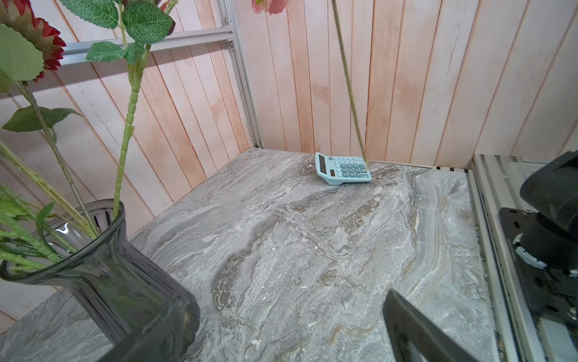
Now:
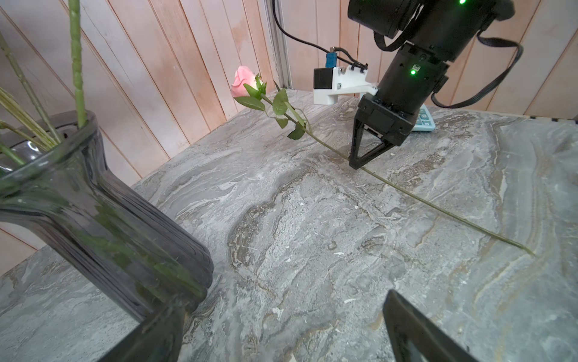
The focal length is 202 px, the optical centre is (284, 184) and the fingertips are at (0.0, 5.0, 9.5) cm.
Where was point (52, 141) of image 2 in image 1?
[86, 222]
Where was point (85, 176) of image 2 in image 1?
[117, 246]
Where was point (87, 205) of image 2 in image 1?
[116, 267]
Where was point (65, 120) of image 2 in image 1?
[96, 206]
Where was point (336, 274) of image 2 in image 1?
[301, 304]
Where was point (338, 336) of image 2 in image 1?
[304, 354]
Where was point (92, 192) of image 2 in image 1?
[119, 257]
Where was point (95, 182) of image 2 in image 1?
[121, 251]
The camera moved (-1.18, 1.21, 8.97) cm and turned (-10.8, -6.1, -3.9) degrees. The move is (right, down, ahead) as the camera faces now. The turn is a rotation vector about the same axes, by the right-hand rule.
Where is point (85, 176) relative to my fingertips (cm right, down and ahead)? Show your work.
Match in image 1: (117, 246)
Lens distortion: small
With the camera's turn undone = (117, 246) rotated by (10.8, 6.1, 3.9) degrees = (153, 194)
Parallax in x = 153 - 85 = 68 px
Pixels from centre = 153 - 284 = -131 px
Depth = (focal length * move right - pixels from centre * move ahead) / parallax = (202 * (-1.18) - (-131) * 8.97) / 68 = (-238.36 - (-1175.07)) / 68 = 936.71 / 68 = 13.8 cm
Right of the camera = (x - centre x) * depth / focal length = (85 - 284) * 13.8 / 202 = -13.6 cm
Down from the camera = (y - centre y) * depth / focal length = (176 - 184) * 13.8 / 202 = -0.5 cm
From the fingertips = (right, down, depth) - fingertips = (-13.6, -0.5, 13.8) - (0.0, 5.0, 9.5) = (-13.6, -5.5, 4.3) cm
Is that point where the fingertips would close? no
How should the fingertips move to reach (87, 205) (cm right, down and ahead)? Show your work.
Match in image 1: (116, 267)
Lens distortion: small
With the camera's turn undone = (116, 267) rotated by (10.8, 6.1, 3.9) degrees = (153, 212)
Parallax in x = 153 - 87 = 66 px
Pixels from centre = 153 - 284 = -131 px
Depth = (focal length * move right - pixels from centre * move ahead) / parallax = (202 * (-1.18) - (-131) * 8.97) / 66 = (-238.36 - (-1175.07)) / 66 = 936.71 / 66 = 14.2 cm
Right of the camera ≈ -13.8 cm
Down from the camera ≈ 1.3 cm
From the fingertips = (right, down, depth) - fingertips = (-13.8, 1.3, 14.2) - (0.0, 5.0, 9.5) = (-13.8, -3.7, 4.7) cm
Is that point where the fingertips would close? no
